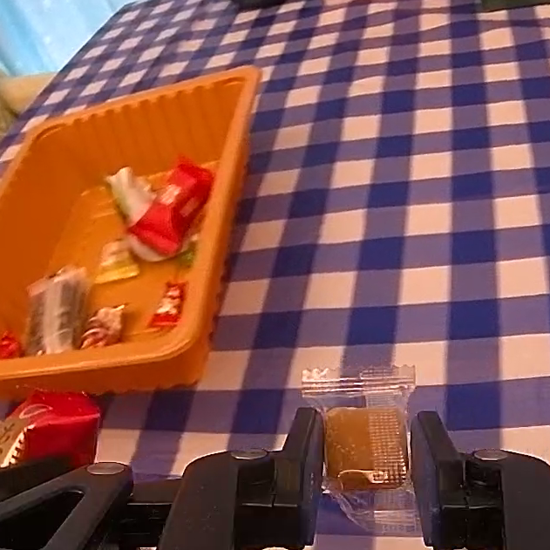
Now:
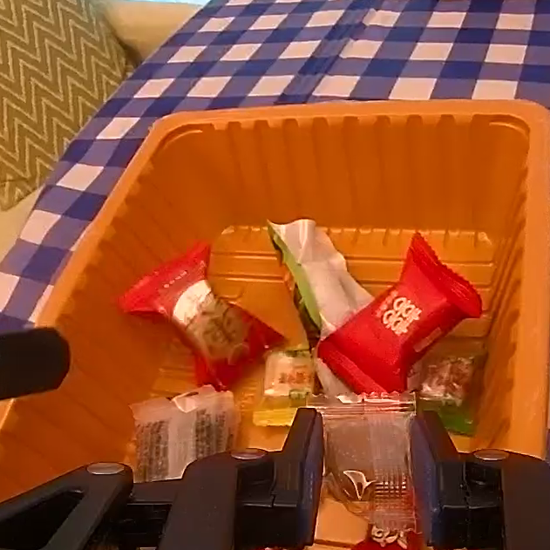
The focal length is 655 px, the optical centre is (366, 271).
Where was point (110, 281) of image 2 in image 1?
[9, 219]
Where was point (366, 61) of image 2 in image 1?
[176, 75]
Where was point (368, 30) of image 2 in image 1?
[179, 56]
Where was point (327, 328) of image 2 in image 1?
[134, 217]
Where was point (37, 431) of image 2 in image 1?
out of view
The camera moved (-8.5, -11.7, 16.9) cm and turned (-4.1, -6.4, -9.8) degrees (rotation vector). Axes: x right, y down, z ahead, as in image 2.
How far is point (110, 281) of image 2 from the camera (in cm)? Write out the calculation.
Same point in image 1: (9, 219)
Lens distortion: too large to triangulate
Estimated depth ~ 29.4 cm
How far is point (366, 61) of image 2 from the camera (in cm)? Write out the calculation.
Same point in image 1: (176, 75)
Lens distortion: too large to triangulate
Estimated depth ~ 47.0 cm
